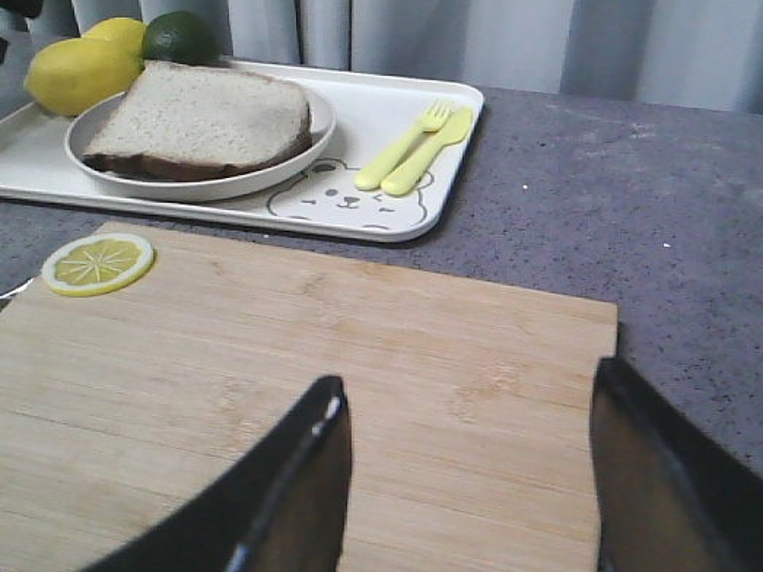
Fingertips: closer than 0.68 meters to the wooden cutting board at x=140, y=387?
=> Yes
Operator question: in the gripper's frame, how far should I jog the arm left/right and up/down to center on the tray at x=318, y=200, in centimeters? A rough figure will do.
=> Aligning the claw with the tray at x=318, y=200 in the gripper's own frame takes 11 centimeters left and 9 centimeters down.
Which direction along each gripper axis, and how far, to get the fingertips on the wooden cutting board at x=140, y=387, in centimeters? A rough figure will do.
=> The gripper should go 16 centimeters left, 12 centimeters down and 20 centimeters forward.
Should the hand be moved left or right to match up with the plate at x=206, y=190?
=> My answer: left.
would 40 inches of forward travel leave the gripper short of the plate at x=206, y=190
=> No
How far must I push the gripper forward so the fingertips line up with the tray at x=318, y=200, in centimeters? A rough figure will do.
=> Looks like 39 centimeters.
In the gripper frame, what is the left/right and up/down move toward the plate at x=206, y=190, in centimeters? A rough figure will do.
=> Aligning the claw with the plate at x=206, y=190 in the gripper's frame takes 18 centimeters left and 8 centimeters down.
